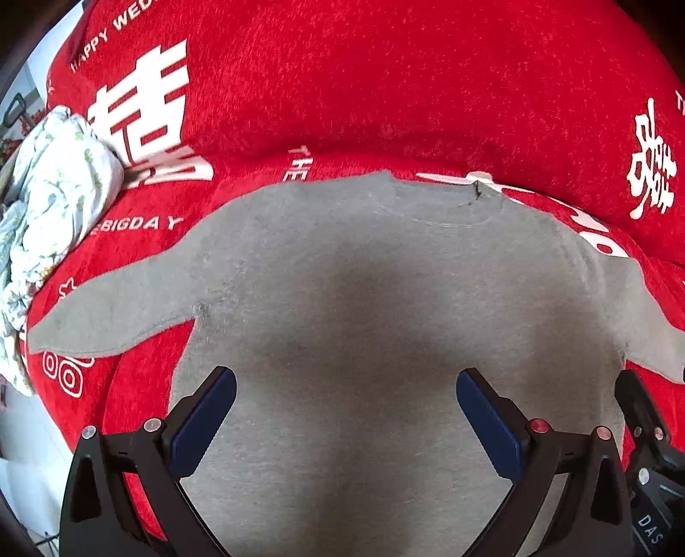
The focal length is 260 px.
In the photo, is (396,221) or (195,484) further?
(396,221)

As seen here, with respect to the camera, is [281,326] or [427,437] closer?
[427,437]

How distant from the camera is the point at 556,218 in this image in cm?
24.8

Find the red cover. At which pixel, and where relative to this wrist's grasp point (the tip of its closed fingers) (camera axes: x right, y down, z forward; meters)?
(385, 86), offset (0.043, -0.257, 0.089)

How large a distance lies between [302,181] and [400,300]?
0.219 metres

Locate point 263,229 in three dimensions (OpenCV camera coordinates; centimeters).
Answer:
(-8.3, -6.4, 25.7)

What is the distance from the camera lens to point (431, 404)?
0.526 ft

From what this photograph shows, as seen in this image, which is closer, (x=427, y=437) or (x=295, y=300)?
(x=427, y=437)

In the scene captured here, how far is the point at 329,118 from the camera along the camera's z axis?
26.1 centimetres

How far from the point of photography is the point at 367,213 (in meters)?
0.261

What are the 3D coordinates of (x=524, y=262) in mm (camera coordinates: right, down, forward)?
(178, -30, 217)

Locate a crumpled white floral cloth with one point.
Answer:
(52, 206)

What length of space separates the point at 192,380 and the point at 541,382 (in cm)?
27.6

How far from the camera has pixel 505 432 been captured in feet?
0.209

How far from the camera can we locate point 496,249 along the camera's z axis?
228 mm

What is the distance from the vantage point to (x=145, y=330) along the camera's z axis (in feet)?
0.697

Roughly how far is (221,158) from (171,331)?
30.2 centimetres

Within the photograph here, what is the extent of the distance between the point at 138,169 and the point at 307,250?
0.470m

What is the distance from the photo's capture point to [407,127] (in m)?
0.253
